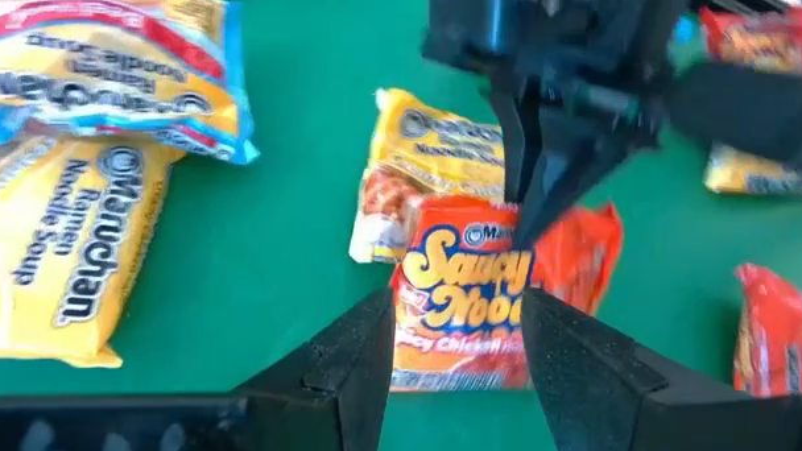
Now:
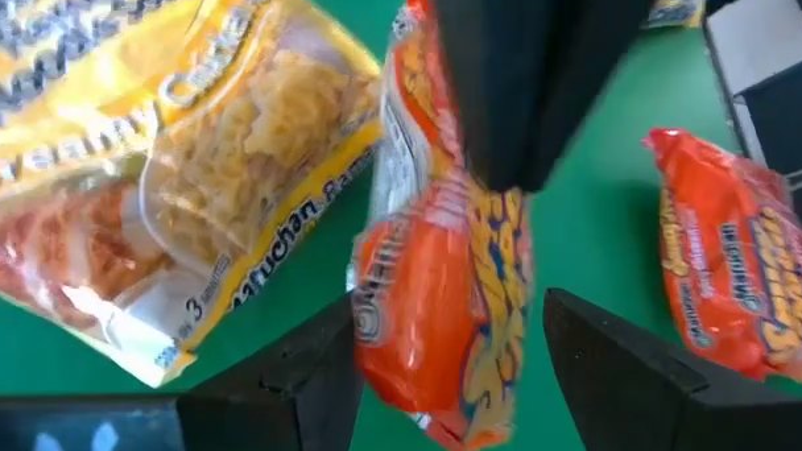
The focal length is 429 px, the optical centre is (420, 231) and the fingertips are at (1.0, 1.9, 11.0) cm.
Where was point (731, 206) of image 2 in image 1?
[797, 334]
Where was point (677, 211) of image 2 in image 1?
[752, 328]
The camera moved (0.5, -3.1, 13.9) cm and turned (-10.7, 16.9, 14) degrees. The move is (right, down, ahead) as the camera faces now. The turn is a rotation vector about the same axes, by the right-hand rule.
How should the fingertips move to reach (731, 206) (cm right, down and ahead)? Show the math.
In image 1: (797, 334)
Lens distortion: small
With the camera's turn undone = (797, 334) rotated by (10.7, -16.9, -14) degrees = (615, 179)
Parallax in x = 615 - 731 = -116 px
Pixels from centre = 615 - 420 = 195 px
Depth = (focal length · move right - pixels from centre · move ahead) / parallax = (429 · 0.5 - 195 · 13.9) / (-116) = (214.5 - 2710.5) / (-116) = -2496 / (-116) = 21.5 cm
Right of the camera ≈ 15.8 cm
Down from the camera ≈ -1.3 cm
From the fingertips = (right, down, depth) - fingertips = (15.8, -1.3, 21.5) - (1.0, 1.9, 11.0) = (14.8, -3.2, 10.5) cm
Would the fingertips close on that exact spot? no
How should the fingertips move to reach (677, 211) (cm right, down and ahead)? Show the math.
In image 1: (752, 328)
Lens distortion: small
With the camera's turn undone = (752, 328) rotated by (10.7, -16.9, -14) degrees = (584, 183)
Parallax in x = 584 - 677 = -93 px
Pixels from centre = 584 - 420 = 164 px
Depth = (focal length · move right - pixels from centre · move ahead) / parallax = (429 · 0.5 - 164 · 13.9) / (-93) = (214.5 - 2279.6) / (-93) = -2065.1 / (-93) = 22.2 cm
Right of the camera = (x - centre x) · depth / focal length = (677 - 420) · 22.2 / 429 = 13.3 cm
Down from the camera = (y - centre y) · depth / focal length = (211 - 231) · 22.2 / 429 = -1.0 cm
From the fingertips = (right, down, depth) - fingertips = (13.3, -1.0, 22.2) - (1.0, 1.9, 11.0) = (12.3, -2.9, 11.2) cm
Would the fingertips close on that exact spot? no
